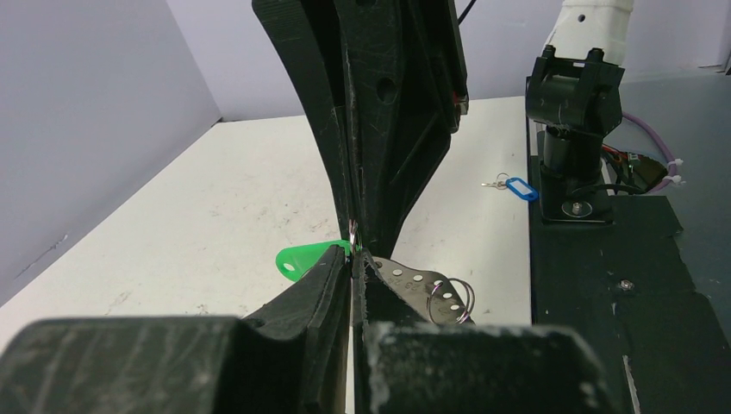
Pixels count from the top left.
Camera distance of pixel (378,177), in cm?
15.2 centimetres, roughly.
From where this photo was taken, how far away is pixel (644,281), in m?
Pixel (644,281) sits about 0.334 metres away.
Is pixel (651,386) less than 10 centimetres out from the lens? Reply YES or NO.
NO
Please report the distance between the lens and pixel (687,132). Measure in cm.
Somewhere near 48.1 centimetres.
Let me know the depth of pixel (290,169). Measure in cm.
The depth is 65.1 centimetres.
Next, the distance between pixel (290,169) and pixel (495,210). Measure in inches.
Straight line: 14.0 inches.
